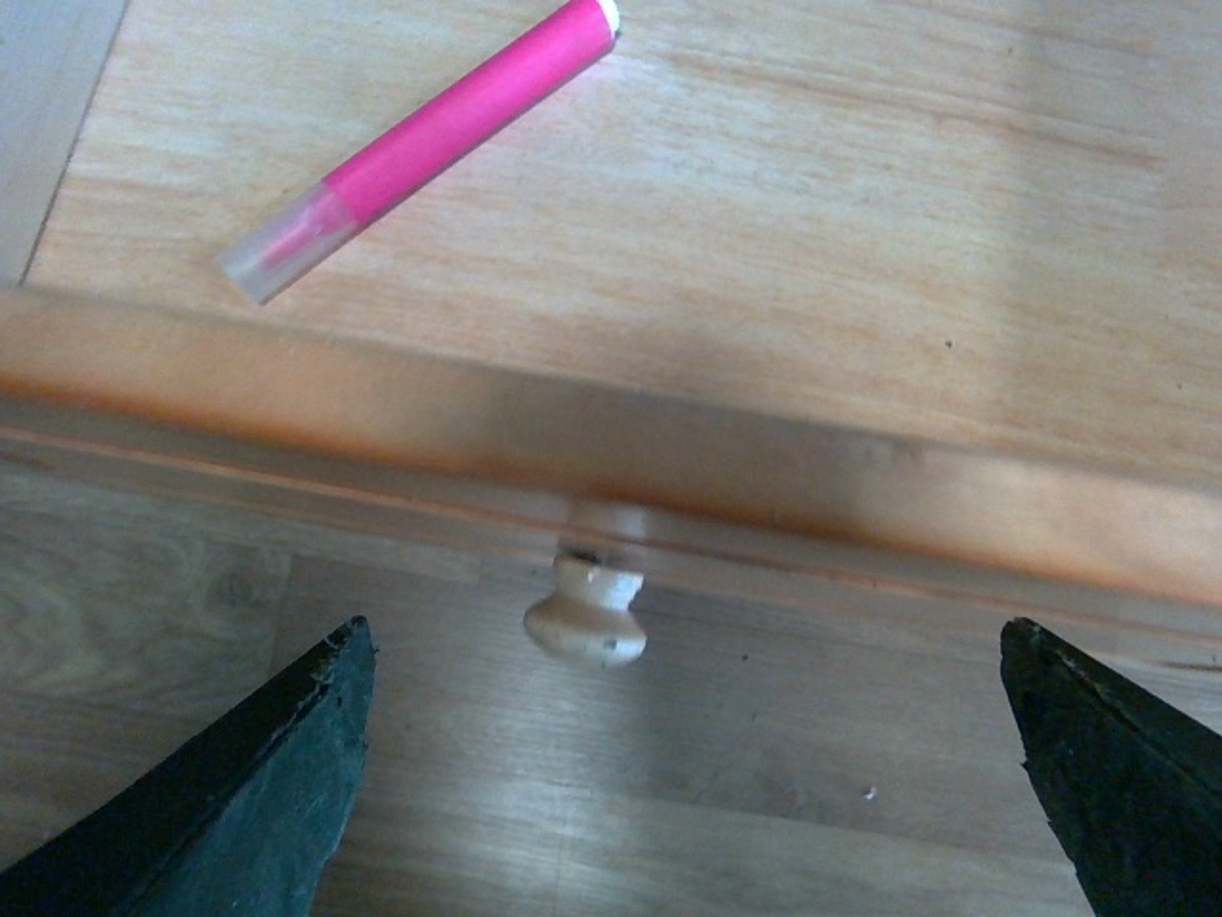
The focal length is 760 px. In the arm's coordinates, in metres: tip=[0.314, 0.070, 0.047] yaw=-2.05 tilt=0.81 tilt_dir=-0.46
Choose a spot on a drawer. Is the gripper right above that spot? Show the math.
Drawer: at (764, 469)
Where the gripper would land: (653, 656)
Error right in the image: about 0.009 m
Error up in the image: about 0.018 m
Image right, in the arm's axes = (cos(yaw), sin(yaw)) = (cos(-2.05), sin(-2.05)) = (-0.461, -0.887)
Image up, in the arm's axes = (-sin(yaw), cos(yaw)) = (0.887, -0.461)
Move = error right * image right + error up * image up = 0.009 * (-0.461, -0.887) + 0.018 * (0.887, -0.461) = (0.012, -0.016) m
Target = tip + move = (0.314, 0.070) + (0.012, -0.016) = (0.326, 0.054) m
Distance to move = sqrt(0.012^2 + (-0.016)^2) = 0.02000 m
Lined up (within 0.02 m)? 0.02000 >= 0.02, so no
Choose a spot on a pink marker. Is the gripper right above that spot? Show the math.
Pink marker: at (422, 151)
Where the gripper would land: (653, 656)
Error right in the image: about -0.062 m
Error up in the image: about 0.131 m
Image right, in the arm's axes = (cos(yaw), sin(yaw)) = (cos(-2.05), sin(-2.05)) = (-0.461, -0.887)
Image up, in the arm's axes = (-sin(yaw), cos(yaw)) = (0.887, -0.461)
Move = error right * image right + error up * image up = -0.062 * (-0.461, -0.887) + 0.131 * (0.887, -0.461) = (0.145, -0.005) m
Target = tip + move = (0.314, 0.070) + (0.145, -0.005) = (0.459, 0.065) m
Distance to move = sqrt(0.145^2 + (-0.005)^2) = 0.145 m
Lined up (within 0.02 m)? 0.145 >= 0.02, so no
